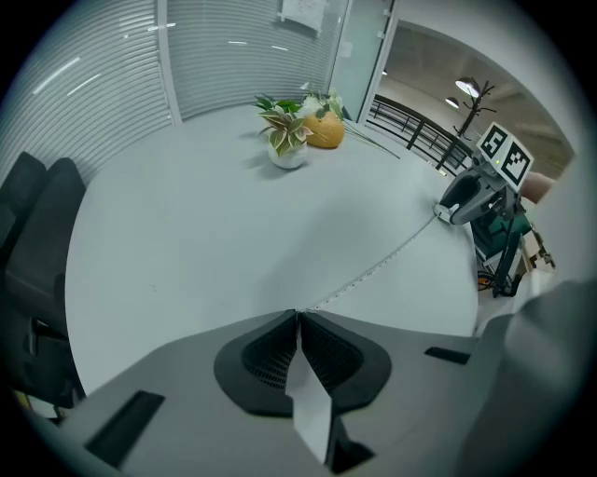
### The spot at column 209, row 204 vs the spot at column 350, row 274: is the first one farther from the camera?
yep

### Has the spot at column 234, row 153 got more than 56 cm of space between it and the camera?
nope

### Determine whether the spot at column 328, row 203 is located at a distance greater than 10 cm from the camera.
yep

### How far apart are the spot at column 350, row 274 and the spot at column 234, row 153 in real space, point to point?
28.5 cm

